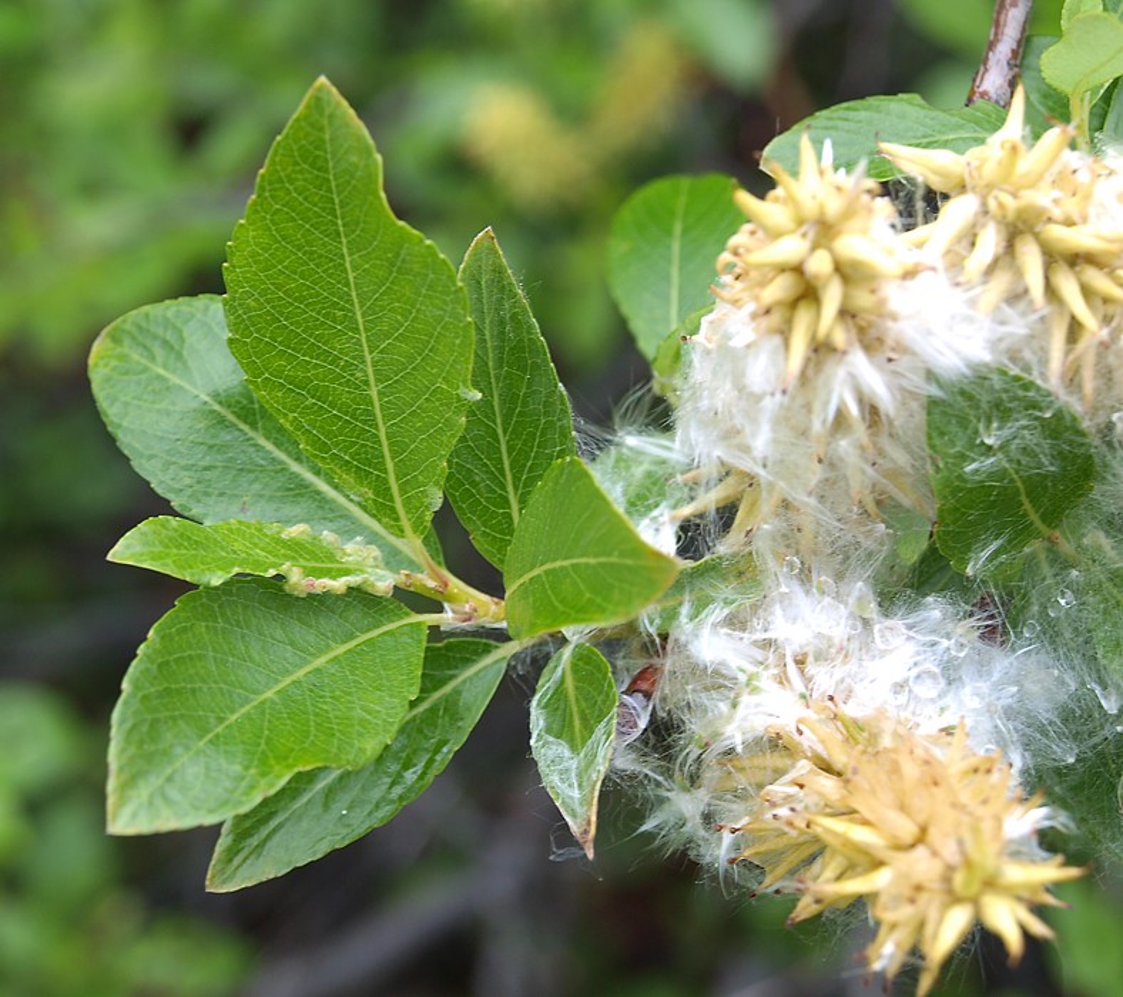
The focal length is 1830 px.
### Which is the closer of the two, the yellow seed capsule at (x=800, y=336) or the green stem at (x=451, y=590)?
the yellow seed capsule

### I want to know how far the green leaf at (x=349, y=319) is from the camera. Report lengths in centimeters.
16.4cm

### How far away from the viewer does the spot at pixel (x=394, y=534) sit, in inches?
7.0in

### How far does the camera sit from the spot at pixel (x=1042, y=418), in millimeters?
154mm

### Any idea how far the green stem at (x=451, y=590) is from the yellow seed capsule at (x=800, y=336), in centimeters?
5.0cm

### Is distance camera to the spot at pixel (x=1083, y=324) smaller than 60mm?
no

